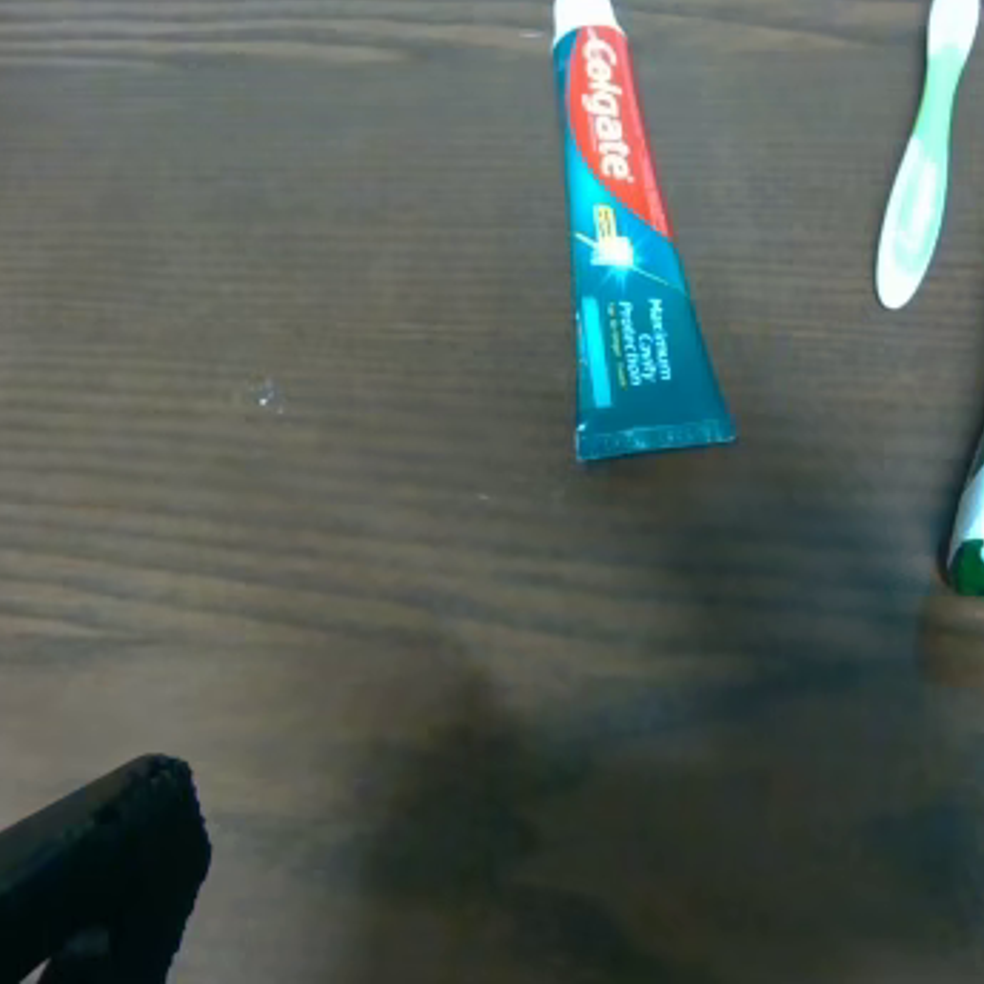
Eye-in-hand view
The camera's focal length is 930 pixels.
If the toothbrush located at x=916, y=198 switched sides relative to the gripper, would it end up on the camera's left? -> yes
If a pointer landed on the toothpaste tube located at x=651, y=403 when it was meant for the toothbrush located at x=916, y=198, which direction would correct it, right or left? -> right
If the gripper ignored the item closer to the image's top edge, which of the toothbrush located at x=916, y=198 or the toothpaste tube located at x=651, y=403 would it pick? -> the toothpaste tube
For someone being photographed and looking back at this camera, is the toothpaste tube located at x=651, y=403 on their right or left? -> left
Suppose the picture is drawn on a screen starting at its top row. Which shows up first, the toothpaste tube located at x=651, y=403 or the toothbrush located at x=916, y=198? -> the toothbrush
